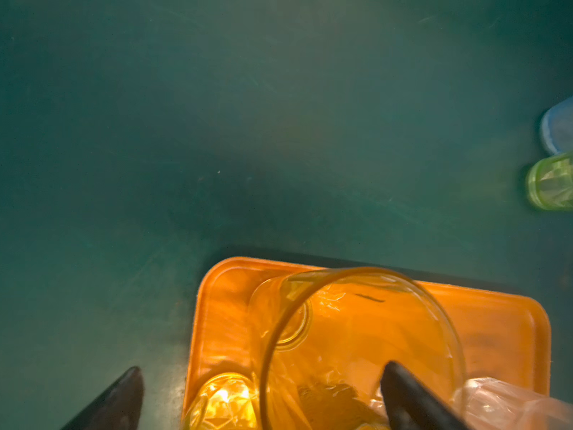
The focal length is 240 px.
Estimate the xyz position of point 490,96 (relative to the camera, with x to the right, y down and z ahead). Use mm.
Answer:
(236, -127, 324)

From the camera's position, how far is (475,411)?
0.248 metres

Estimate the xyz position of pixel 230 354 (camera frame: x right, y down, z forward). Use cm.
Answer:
(-5.0, 11.4, 19.7)

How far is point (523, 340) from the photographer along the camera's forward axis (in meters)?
0.290

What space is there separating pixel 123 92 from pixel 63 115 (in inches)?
2.01

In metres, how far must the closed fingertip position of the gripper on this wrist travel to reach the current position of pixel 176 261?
0.141

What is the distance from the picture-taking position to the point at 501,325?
11.18 inches

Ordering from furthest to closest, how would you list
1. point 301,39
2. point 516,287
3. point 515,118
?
point 515,118, point 516,287, point 301,39

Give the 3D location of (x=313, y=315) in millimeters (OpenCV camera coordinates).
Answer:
(24, 88, 220)

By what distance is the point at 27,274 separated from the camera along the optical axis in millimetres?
165

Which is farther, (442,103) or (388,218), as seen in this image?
(442,103)

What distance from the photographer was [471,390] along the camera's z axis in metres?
0.260

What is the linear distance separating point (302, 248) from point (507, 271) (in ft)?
0.812

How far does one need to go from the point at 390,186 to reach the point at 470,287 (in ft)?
0.453

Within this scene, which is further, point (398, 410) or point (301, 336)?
point (301, 336)

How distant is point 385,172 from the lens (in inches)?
10.65

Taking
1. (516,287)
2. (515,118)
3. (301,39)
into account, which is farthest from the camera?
(515,118)

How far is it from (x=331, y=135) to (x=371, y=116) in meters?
0.053

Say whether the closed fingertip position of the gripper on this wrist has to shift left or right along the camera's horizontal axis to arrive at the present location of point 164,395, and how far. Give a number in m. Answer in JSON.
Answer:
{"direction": "left", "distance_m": 0.091}

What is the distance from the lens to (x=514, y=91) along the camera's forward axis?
33.5 centimetres

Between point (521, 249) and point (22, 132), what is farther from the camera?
point (521, 249)

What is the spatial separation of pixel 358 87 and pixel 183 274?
0.817 feet

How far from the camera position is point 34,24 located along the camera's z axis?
0.193m

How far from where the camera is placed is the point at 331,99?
0.264 metres

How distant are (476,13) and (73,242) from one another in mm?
487

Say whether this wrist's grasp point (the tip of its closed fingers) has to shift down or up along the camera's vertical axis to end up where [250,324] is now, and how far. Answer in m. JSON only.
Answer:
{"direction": "down", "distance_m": 0.033}

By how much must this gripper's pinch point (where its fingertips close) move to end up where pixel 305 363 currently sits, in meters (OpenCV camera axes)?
(0.028, 0.068, 0.124)
